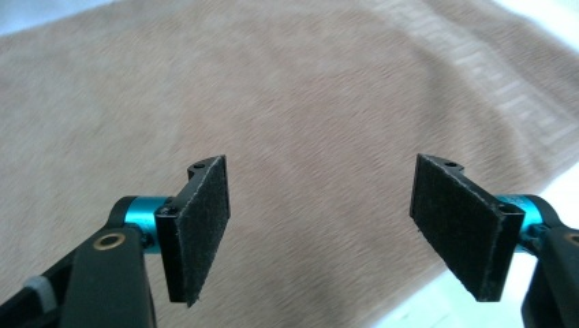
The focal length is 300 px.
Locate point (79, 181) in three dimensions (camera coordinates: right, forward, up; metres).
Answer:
(-0.139, 0.196, -0.012)

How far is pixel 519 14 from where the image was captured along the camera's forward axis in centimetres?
26.4

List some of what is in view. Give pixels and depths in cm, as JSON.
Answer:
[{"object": "towel", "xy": [273, 82], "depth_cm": 23.3}]

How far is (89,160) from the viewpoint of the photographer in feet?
0.667

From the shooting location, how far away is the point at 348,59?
24.3 cm

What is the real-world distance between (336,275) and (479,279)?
97 millimetres

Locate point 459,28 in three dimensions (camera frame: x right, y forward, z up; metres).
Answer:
(0.149, 0.257, 0.118)

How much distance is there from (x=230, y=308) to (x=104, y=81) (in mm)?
206

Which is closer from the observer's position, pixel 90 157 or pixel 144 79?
pixel 90 157

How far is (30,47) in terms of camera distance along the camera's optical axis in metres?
0.267

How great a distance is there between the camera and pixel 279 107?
0.724 ft

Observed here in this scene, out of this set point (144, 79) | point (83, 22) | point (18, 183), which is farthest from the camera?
point (83, 22)

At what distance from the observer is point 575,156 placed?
192mm

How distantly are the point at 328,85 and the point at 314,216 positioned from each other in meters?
0.107

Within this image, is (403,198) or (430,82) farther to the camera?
(430,82)

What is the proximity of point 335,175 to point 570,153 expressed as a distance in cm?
15.5

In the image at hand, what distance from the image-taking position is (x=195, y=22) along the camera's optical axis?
0.899 ft

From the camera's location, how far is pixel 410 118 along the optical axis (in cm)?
21.1
